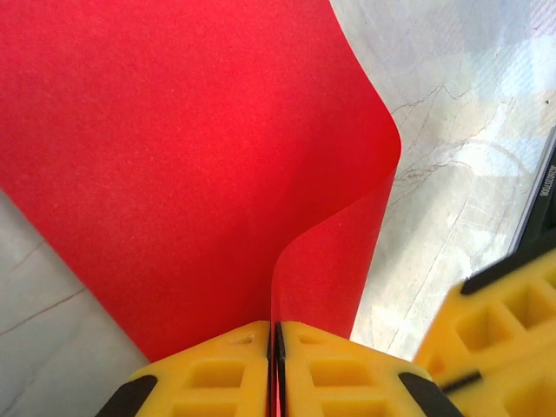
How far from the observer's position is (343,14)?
10.7cm

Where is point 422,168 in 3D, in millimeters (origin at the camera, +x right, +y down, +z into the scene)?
(67, -18, 153)

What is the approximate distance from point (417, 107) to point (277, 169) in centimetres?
8.6

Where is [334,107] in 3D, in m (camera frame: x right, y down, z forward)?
(0.019, -0.032, 0.105)

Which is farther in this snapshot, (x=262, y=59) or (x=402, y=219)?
(x=402, y=219)

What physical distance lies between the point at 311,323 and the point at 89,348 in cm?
6.3

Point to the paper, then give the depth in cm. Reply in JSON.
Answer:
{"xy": [173, 156], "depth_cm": 7.3}

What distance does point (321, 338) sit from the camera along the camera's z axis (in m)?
0.08

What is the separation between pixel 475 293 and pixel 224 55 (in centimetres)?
8.8

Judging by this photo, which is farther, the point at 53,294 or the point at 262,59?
the point at 262,59

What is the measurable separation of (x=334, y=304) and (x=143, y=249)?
0.07 meters

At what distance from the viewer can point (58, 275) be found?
0.200 feet

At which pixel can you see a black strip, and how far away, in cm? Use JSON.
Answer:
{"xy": [545, 187], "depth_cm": 31.4}

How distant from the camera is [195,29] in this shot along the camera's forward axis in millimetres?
73

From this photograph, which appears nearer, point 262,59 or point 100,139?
point 100,139

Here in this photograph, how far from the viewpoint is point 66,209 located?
60 millimetres

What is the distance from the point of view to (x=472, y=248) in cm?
20.6

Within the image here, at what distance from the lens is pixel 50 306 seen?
0.199 feet

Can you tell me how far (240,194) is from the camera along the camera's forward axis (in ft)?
0.28
